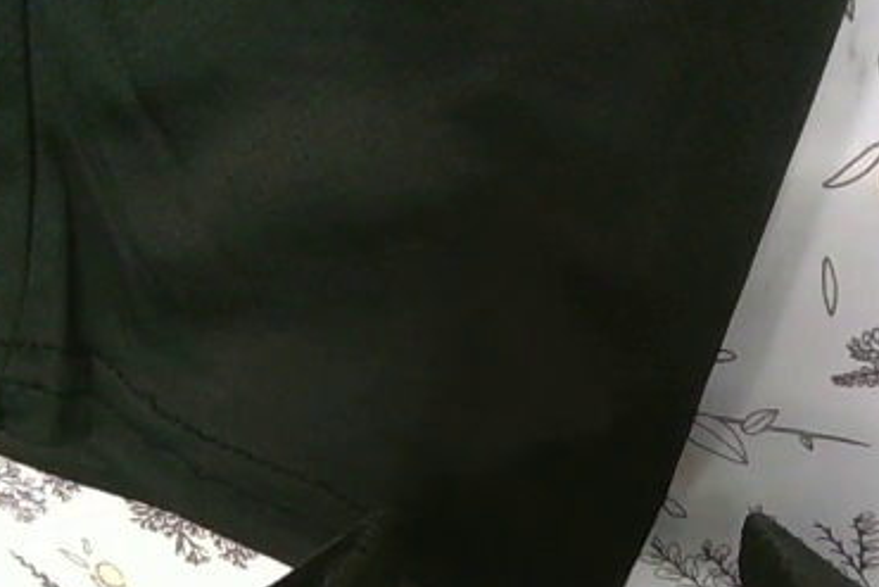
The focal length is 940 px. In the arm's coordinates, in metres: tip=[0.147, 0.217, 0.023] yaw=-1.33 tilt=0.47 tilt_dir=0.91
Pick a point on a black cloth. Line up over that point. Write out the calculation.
Black cloth: pixel (281, 184)
Going straight down, the gripper lands at: (570, 527)
Error right in the image ≈ -0.044 m
Error up in the image ≈ 0.053 m
Image right, in the arm's axes = (cos(yaw), sin(yaw)) = (cos(-1.33), sin(-1.33)) = (0.238, -0.971)
Image up, in the arm's axes = (-sin(yaw), cos(yaw)) = (0.971, 0.238)
Move = error right × image right + error up × image up = -0.044 × (0.238, -0.971) + 0.053 × (0.971, 0.238) = (0.041, 0.055) m
Target = tip + move = (0.147, 0.217) + (0.041, 0.055) = (0.188, 0.272) m
Distance to move = √(0.041² + 0.055²) = 0.069 m
Lined up before the move (within 0.02 m)? 0.069 ≥ 0.02, so no
